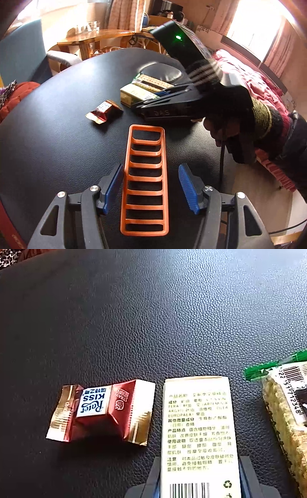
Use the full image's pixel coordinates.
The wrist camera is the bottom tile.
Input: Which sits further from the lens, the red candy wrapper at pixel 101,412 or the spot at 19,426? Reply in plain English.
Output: Of the two, the spot at 19,426 and the red candy wrapper at pixel 101,412, the farther is the spot at 19,426.
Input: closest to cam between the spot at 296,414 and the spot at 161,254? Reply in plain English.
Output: Comparing how far the spot at 296,414 and the spot at 161,254 are from the camera, the nearer is the spot at 296,414.
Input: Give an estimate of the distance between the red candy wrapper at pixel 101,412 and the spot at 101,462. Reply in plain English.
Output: Measured in 3D, the distance from the red candy wrapper at pixel 101,412 to the spot at 101,462 is 2.9 cm.
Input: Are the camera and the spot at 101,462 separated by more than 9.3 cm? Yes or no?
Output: Yes
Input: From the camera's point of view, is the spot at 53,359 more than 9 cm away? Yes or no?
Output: Yes
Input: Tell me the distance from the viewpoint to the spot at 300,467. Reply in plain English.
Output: Looking through the camera, the spot at 300,467 is about 10.1 cm away.
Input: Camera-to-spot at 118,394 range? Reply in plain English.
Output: The spot at 118,394 appears at a camera distance of 14.5 cm.
